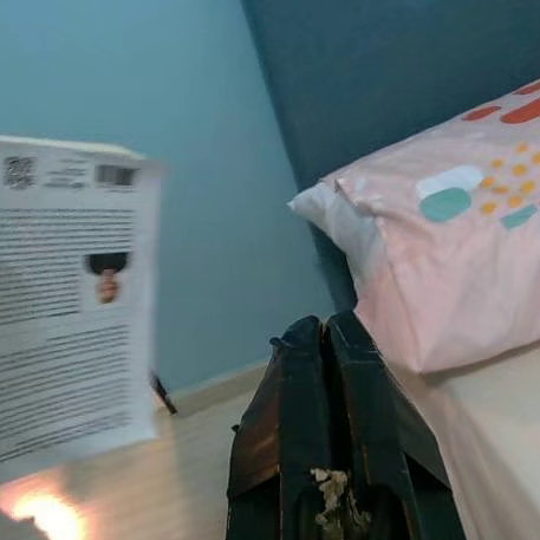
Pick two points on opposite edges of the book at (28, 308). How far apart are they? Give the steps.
Actual span: about 16.7 cm
Edges: (28, 140), (28, 473)
Span in pixels = 473 - 140 = 333 px
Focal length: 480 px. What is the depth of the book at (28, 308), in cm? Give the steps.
Depth = focal length * actual span / span in pixels = 480 * 16.7 / 333 = 24.1 cm
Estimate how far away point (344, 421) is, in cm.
7.3
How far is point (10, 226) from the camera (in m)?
0.21
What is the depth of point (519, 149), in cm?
52.4
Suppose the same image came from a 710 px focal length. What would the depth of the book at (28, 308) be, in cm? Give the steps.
Depth = focal length * actual span / span in pixels = 710 * 16.7 / 333 = 35.6 cm
